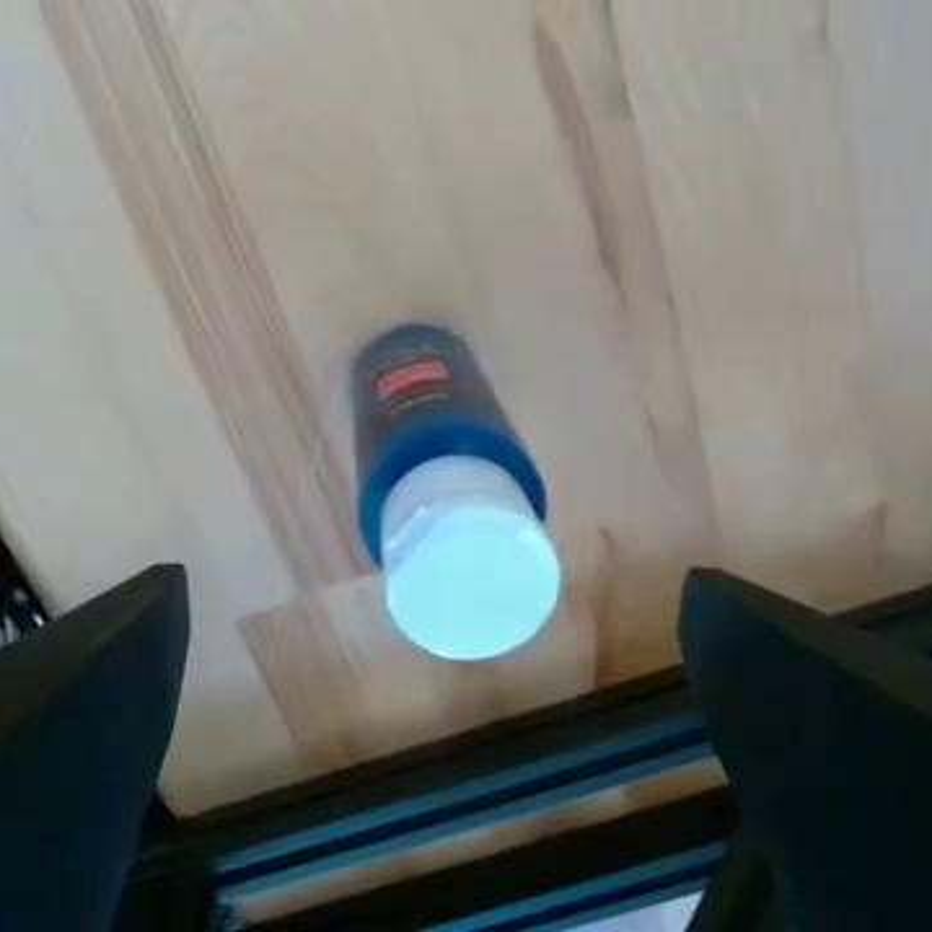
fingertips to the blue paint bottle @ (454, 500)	0.021 m.
